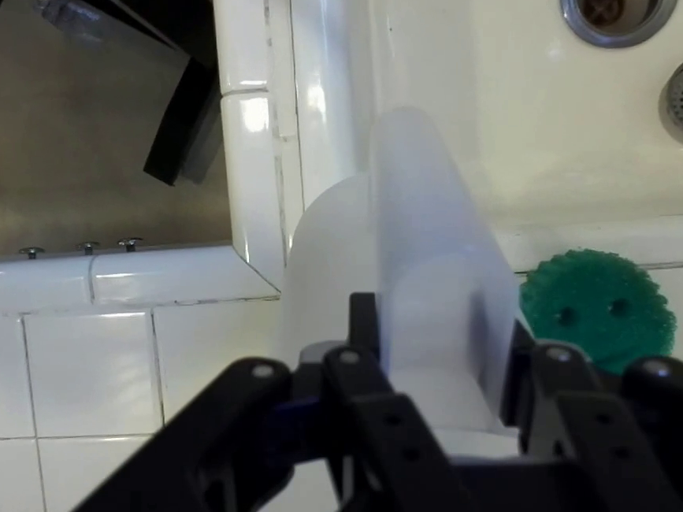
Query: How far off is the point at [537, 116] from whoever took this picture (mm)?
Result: Roughly 594 mm from the viewpoint.
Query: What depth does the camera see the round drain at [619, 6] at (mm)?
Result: Looks like 590 mm.
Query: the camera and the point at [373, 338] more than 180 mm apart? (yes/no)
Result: no
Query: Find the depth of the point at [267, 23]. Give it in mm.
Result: Maybe 430 mm.
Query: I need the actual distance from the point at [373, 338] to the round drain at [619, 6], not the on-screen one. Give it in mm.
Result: Estimated: 591 mm.
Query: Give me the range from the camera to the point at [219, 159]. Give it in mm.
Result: Maybe 1359 mm.
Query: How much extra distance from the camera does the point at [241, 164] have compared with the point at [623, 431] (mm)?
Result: It's 339 mm deeper.
